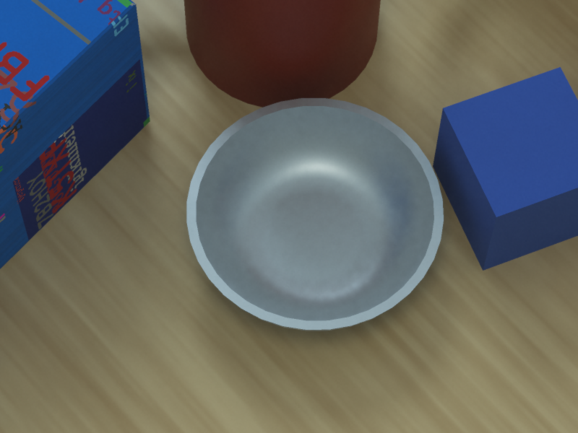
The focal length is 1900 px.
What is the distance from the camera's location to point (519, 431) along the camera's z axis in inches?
23.50

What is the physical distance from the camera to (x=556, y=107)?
1.968 ft

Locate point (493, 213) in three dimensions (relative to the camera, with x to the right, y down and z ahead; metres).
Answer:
(0.063, -0.001, 0.585)

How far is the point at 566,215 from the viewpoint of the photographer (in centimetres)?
60.5

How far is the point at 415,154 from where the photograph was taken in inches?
24.12

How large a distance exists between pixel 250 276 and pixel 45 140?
0.081 m

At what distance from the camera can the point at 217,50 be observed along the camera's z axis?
0.625 m

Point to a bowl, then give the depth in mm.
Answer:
[314,213], 624 mm

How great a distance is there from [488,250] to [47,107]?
0.483 ft

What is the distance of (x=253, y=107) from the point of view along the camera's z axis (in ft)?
2.117

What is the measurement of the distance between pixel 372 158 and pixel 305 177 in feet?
0.076

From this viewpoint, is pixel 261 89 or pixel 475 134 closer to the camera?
pixel 475 134

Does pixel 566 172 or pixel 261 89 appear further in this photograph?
pixel 261 89

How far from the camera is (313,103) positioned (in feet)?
2.035

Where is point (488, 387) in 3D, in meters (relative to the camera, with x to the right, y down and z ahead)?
(0.063, 0.054, 0.603)

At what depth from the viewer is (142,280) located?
0.618 metres

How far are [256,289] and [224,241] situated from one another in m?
0.020
